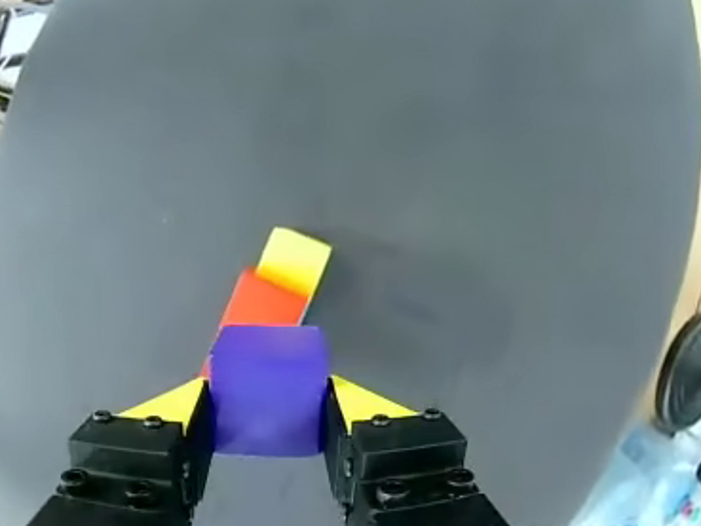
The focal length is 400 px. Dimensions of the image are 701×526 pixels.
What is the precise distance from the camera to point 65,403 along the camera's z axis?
289mm

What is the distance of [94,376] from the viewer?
11.30 inches

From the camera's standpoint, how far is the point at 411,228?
0.917ft

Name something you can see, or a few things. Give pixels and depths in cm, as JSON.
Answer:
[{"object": "purple cube", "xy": [266, 390], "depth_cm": 9.0}, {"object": "yellow cube", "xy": [293, 261], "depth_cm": 19.2}, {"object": "red cubes", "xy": [261, 300], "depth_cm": 16.6}]

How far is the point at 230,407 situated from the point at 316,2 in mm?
297

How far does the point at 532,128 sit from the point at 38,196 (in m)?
0.42

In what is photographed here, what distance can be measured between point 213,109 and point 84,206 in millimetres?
137

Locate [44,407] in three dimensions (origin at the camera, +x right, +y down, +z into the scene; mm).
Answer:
(-289, 150, 290)

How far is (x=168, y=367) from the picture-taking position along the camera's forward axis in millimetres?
286

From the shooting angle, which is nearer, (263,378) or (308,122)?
(263,378)

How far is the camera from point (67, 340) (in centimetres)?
28.4

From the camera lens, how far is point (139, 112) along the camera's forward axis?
272 mm

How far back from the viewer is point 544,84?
271 millimetres

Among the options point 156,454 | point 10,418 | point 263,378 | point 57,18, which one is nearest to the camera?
point 156,454

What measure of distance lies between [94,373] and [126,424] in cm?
28.1

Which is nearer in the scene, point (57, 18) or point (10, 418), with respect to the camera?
point (57, 18)

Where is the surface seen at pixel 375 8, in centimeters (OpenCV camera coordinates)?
(2.7, -19.6, 26.8)

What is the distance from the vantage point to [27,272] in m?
0.28
